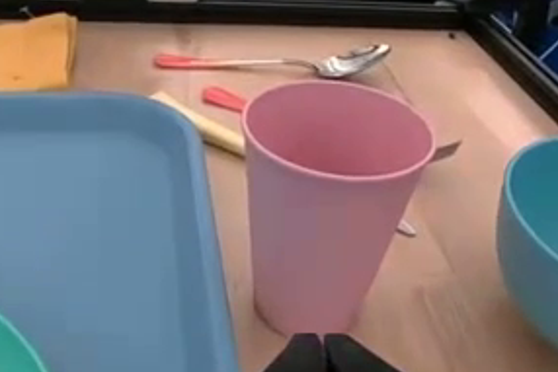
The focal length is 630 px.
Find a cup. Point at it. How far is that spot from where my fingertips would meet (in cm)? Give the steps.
Where the fingertips would meet: pixel (317, 358), depth ≈ 10.9 cm
Cup: pixel (332, 197), depth ≈ 24.3 cm
Forward = object depth − fingertip depth = 24.3 − 10.9 = 13.4 cm
Right of the fingertips ≈ 1.9 cm
Down from the fingertips ≈ -3.9 cm
Total distance = √(forward² + right² + down²) = √(13.4² + 1.9² + (-3.9)²) = 14.1 cm
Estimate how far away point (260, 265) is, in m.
0.300
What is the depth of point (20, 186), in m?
0.386
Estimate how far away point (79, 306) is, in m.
0.315
